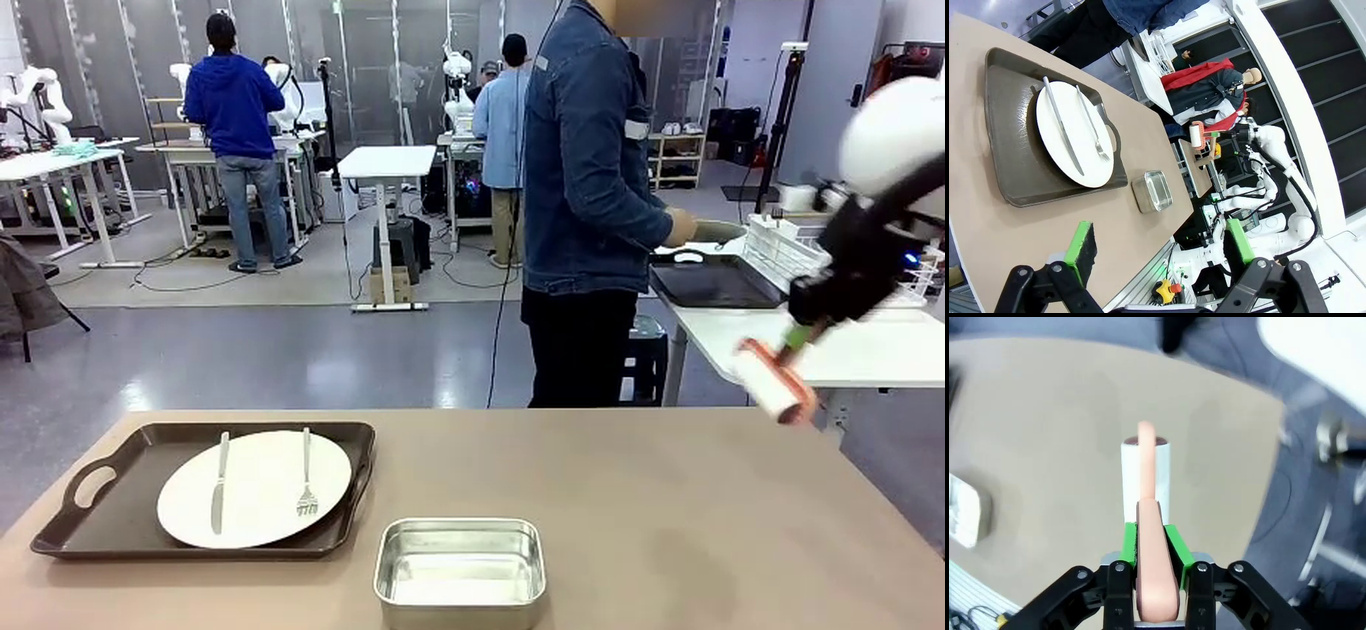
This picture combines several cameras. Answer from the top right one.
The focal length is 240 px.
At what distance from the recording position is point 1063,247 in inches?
14.72

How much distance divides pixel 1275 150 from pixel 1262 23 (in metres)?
4.74

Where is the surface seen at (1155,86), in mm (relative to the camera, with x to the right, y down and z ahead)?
(-8, -526, 1636)

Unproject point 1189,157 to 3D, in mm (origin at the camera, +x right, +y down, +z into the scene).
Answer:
(329, -27, 2367)

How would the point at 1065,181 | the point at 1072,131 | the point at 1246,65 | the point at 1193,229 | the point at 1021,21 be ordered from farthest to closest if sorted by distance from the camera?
the point at 1246,65 > the point at 1193,229 > the point at 1021,21 > the point at 1072,131 > the point at 1065,181

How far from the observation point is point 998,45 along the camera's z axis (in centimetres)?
35.8

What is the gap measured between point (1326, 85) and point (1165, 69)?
3.68m

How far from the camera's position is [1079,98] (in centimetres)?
55.9

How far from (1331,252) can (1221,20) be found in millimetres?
5286

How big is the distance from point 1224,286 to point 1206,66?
2142mm

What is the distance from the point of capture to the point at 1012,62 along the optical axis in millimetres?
366

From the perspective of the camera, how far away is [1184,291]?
1.08 metres

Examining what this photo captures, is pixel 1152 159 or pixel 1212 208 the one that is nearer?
pixel 1152 159

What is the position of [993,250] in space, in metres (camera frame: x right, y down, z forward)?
(-0.220, 0.120, 0.248)

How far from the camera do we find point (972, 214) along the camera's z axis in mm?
238

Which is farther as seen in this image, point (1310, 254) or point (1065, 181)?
point (1310, 254)

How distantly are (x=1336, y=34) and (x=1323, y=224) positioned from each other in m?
4.04

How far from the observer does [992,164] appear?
296mm

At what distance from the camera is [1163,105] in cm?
166.5

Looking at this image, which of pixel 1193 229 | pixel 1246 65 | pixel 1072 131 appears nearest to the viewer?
pixel 1072 131

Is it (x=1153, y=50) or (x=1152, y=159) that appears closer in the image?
(x=1152, y=159)

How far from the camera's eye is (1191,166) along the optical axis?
7.468 feet

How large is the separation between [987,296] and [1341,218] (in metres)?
5.21
